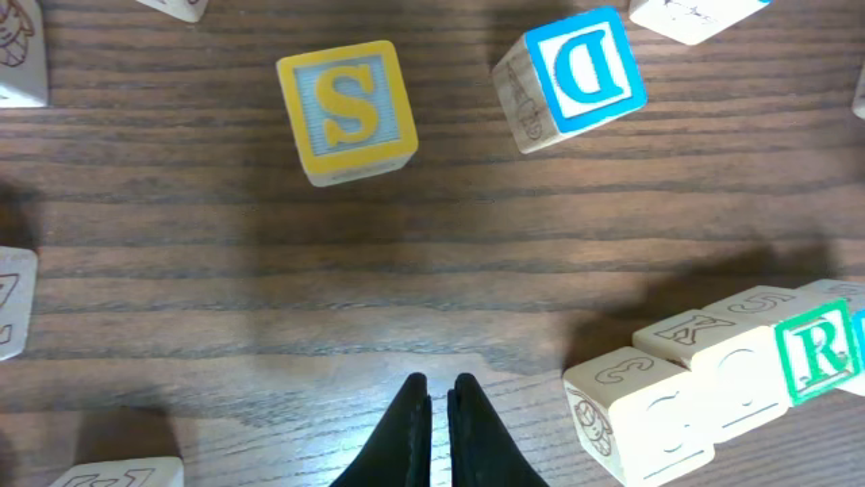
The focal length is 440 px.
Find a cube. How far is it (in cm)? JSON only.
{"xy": [565, 75], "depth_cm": 12.2}
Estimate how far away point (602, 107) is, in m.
0.12
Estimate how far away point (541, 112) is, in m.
0.13
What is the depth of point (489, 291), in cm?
15.0
